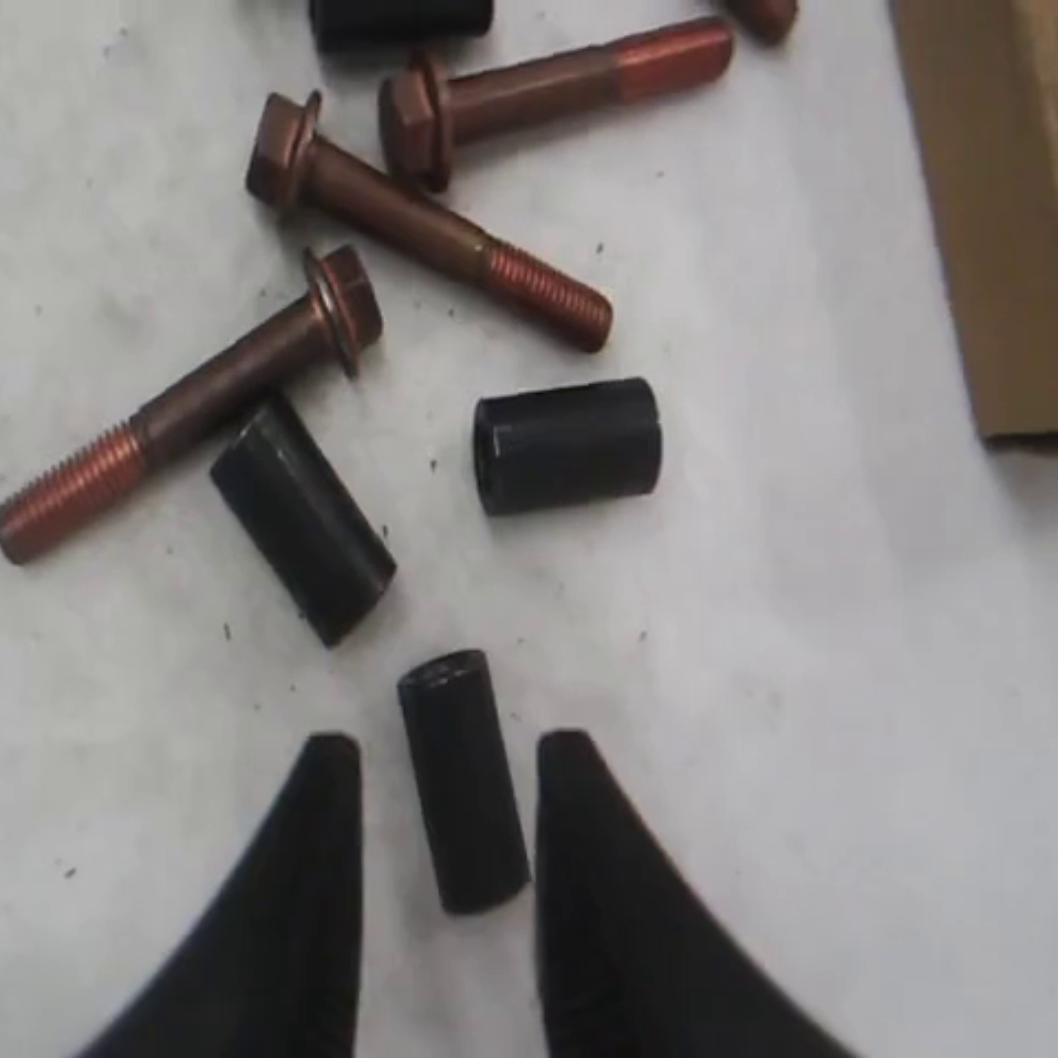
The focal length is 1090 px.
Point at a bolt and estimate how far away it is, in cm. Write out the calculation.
Pixel: (331, 320)
Edge pixels: (28, 561), (369, 281)
Span in pixels = √((369 − 28)² + (561 − 281)²) = 441 px
Actual span ≈ 6.7 cm
Depth = focal length × actual span ÷ span in pixels = 1090 × 6.7 ÷ 441 = 16.6 cm
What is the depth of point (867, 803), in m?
0.198
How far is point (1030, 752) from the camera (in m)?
0.204
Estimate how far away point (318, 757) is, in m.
0.111
